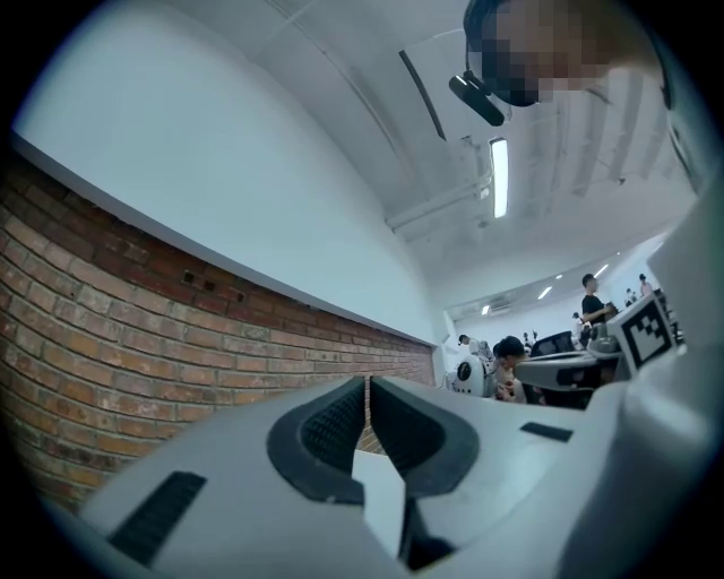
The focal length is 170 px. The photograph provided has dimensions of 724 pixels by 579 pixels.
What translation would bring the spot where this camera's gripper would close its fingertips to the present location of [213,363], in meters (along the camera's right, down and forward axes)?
(-0.481, 0.177, 0.300)

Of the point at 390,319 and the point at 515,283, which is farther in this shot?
the point at 515,283

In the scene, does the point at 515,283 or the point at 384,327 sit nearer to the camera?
the point at 384,327

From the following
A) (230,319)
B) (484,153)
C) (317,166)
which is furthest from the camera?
(484,153)

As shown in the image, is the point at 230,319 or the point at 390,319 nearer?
the point at 230,319

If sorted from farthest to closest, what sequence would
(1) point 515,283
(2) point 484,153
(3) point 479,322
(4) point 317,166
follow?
(3) point 479,322, (1) point 515,283, (2) point 484,153, (4) point 317,166

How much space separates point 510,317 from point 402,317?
197.18 inches

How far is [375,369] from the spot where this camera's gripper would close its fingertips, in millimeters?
1184

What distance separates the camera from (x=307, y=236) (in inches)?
29.84

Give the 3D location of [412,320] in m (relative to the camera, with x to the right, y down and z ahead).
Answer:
(0.526, 0.321, 1.767)

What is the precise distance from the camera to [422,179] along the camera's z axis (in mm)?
1945

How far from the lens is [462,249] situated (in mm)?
3076

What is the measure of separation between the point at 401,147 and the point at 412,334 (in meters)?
2.09

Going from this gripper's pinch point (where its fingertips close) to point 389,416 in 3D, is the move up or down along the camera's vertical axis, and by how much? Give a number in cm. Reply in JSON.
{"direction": "down", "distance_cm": 1.9}

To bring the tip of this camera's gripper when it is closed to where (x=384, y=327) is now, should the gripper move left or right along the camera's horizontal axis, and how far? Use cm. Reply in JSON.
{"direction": "right", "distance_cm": 14.7}

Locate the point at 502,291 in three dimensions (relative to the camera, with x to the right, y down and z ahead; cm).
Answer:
(242.0, 0.8, 247.1)

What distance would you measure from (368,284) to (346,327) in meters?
0.32

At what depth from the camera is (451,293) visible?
2.91 meters

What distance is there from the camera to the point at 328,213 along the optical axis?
38.29 inches

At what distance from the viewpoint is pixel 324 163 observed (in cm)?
109.5

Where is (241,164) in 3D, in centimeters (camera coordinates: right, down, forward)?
(-49.7, -51.7, 51.2)

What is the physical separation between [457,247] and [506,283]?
1157 mm

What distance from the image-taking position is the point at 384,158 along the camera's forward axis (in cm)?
160.5

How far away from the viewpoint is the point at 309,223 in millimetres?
795

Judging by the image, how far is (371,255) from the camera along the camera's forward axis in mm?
1332

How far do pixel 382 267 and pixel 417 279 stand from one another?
4.358 ft

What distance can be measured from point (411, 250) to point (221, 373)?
289.3 cm
